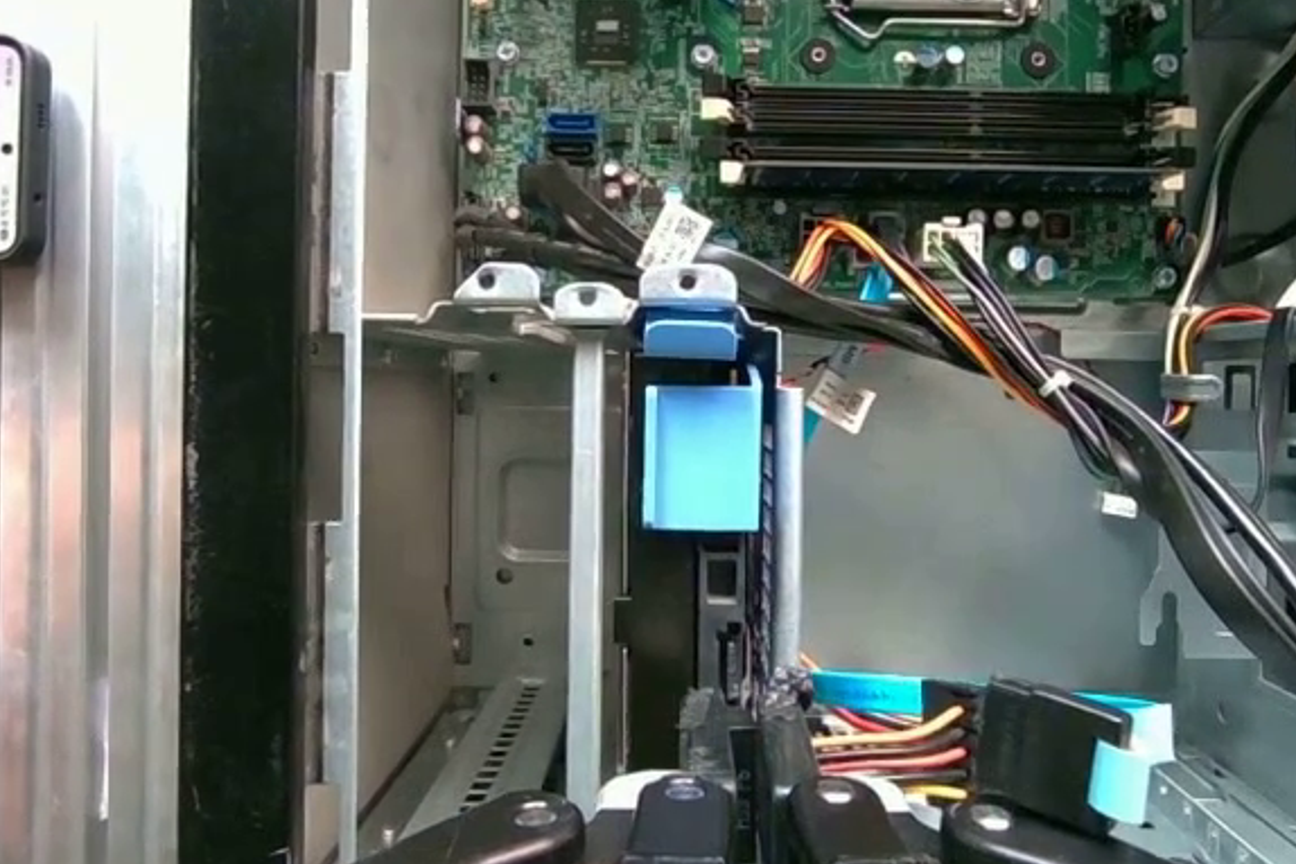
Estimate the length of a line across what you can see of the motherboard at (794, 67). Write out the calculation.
True span ≈ 24.1 cm
Edge pixels: (463, 67), (1181, 67)
Span in pixels = 1181 - 463 = 718 px
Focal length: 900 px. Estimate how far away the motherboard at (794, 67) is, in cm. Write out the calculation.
Distance from the camera = focal length × true span / span in pixels = 900 × 24.1 / 718 = 30.2 cm
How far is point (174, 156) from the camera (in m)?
0.317
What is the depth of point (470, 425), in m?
0.315
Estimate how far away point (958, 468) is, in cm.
32.0
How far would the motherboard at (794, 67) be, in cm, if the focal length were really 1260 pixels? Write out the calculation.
Distance from the camera = focal length × true span / span in pixels = 1260 × 24.1 / 718 = 42.3 cm
